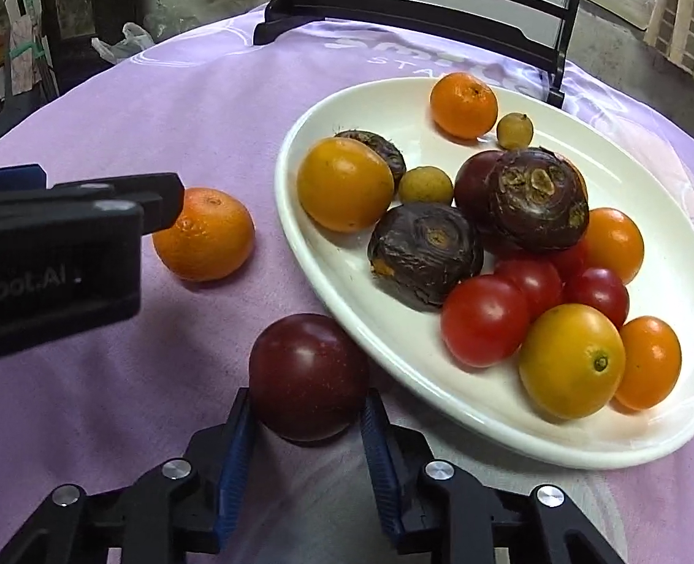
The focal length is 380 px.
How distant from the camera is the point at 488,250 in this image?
0.151 m

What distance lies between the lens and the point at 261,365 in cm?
10.5

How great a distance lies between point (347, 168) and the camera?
0.446 feet

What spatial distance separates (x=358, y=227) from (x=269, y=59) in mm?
269

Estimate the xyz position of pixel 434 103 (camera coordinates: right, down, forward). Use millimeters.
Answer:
(59, -115, 221)

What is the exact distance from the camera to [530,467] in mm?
113

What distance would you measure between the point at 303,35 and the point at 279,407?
45.6 centimetres

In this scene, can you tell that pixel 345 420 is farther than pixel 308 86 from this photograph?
No

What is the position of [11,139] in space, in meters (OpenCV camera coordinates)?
(-0.307, -0.143, 0.229)

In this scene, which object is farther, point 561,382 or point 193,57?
point 193,57

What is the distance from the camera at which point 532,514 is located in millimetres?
64

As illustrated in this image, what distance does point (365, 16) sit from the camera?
0.384 meters

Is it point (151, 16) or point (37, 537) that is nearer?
point (37, 537)

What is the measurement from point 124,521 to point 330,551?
6.5 cm

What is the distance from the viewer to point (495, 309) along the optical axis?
11.3cm

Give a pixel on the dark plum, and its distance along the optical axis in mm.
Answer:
[309, 377], 101 mm

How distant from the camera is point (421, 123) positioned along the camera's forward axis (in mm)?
234

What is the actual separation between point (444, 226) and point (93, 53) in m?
1.611

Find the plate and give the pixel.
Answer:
(471, 393)
